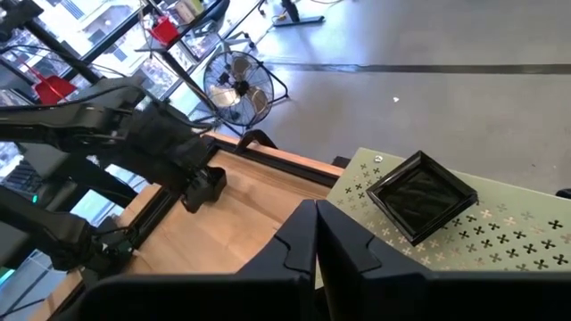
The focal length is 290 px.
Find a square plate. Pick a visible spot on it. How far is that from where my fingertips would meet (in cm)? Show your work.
Where the fingertips would meet: at (319, 210), depth ≈ 10.9 cm
Square plate: at (419, 195), depth ≈ 24.3 cm
Ahead = object depth - fingertip depth = 24.3 - 10.9 = 13.4 cm
Right of the fingertips ≈ 9.8 cm
Down from the fingertips ≈ 1.1 cm
Straight-line distance = sqrt(ahead^2 + right^2 + down^2) = sqrt(13.4^2 + 9.8^2 + 1.1^2) = 16.6 cm
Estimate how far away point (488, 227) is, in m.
0.220
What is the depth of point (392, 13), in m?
2.463
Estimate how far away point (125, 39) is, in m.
3.099
